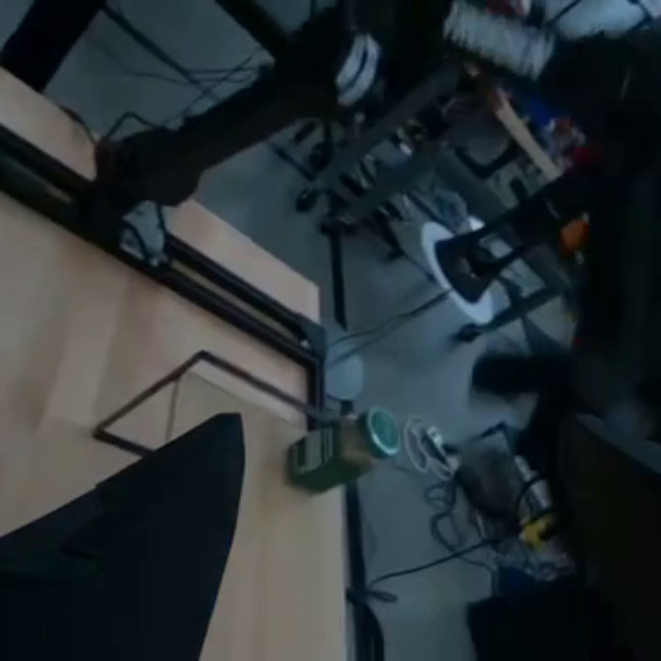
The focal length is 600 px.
Taking the camera as the origin, where is the green-lidded jar? Express it as x, y, z in cm along x right, y down, z forward.

[-0.8, 10.1, 50.8]

Output the position of the lid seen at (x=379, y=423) relative to the camera: x, y, z in cm, axes x right, y down, z forward.

[2.8, 7.6, 50.6]

